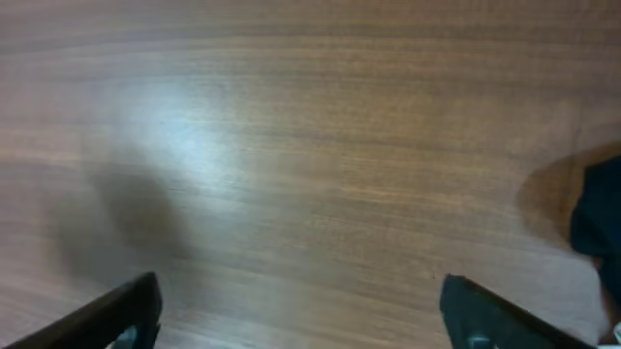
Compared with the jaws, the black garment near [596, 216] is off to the right.
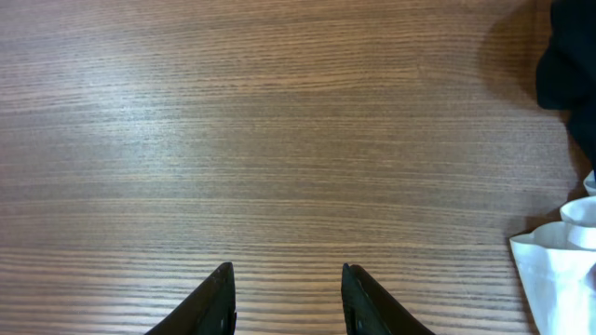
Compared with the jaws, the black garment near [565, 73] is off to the right.
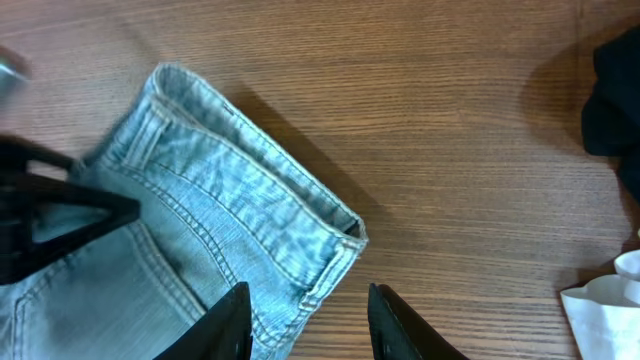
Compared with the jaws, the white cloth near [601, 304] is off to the right.
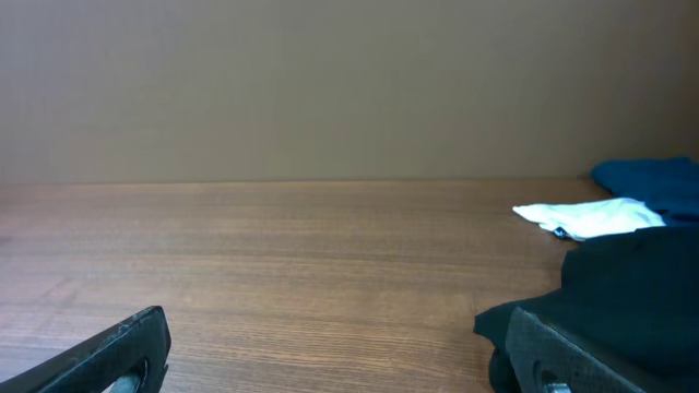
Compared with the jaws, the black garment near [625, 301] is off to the right.
